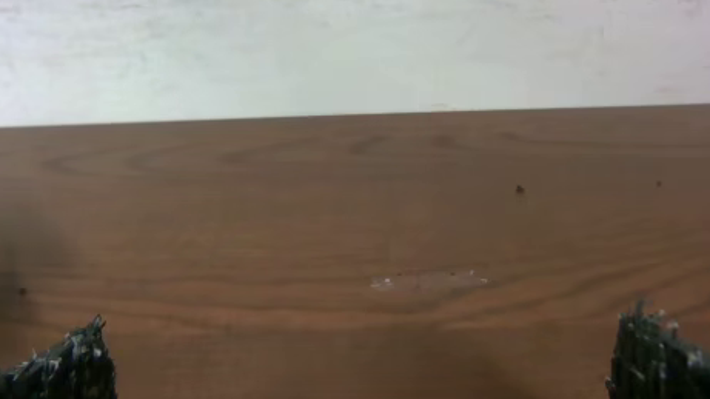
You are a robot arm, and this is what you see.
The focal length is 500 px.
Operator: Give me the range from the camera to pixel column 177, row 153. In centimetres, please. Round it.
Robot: It's about 54 centimetres away.
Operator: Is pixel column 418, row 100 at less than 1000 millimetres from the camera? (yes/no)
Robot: Yes.
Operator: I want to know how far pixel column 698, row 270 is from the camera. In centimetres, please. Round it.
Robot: The depth is 35 centimetres.
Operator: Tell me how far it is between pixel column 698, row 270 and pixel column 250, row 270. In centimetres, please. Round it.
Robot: They're about 32 centimetres apart.
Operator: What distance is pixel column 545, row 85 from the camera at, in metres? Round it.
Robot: It's roughly 0.60 metres from the lens.
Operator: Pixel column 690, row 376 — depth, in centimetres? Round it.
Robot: Depth: 7 centimetres.
